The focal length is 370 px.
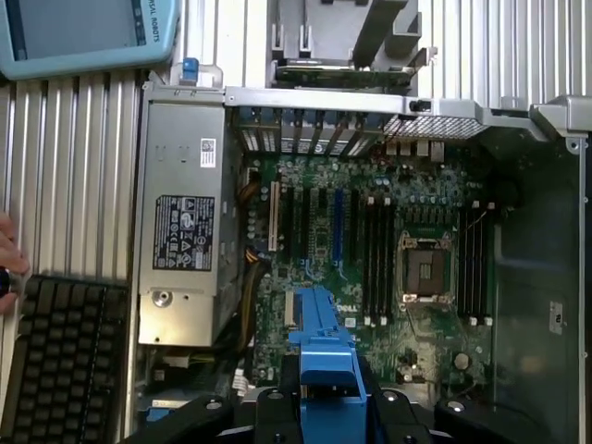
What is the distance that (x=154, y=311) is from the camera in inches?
12.29

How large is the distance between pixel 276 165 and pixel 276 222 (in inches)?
2.98

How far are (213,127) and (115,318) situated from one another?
0.283 metres

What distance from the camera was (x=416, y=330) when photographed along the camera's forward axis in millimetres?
469

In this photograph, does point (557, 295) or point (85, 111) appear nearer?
point (557, 295)

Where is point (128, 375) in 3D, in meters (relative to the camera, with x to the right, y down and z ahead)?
(-0.142, 0.127, 0.307)

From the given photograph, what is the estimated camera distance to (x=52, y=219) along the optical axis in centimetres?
47.8

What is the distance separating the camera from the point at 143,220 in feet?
1.029

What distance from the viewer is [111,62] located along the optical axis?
45.2 centimetres

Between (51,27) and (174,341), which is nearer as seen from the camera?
(174,341)

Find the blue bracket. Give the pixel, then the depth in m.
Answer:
[324,356], 0.113 m

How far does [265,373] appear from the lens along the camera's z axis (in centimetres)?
46.1

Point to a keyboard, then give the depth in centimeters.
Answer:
(60,362), 43.7 centimeters

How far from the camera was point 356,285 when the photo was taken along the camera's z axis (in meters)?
0.467

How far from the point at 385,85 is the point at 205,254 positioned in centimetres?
30.5

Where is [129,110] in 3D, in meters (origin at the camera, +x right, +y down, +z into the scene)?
(-0.222, -0.155, 0.483)

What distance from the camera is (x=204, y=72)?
34.3 cm

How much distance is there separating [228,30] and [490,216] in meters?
0.428
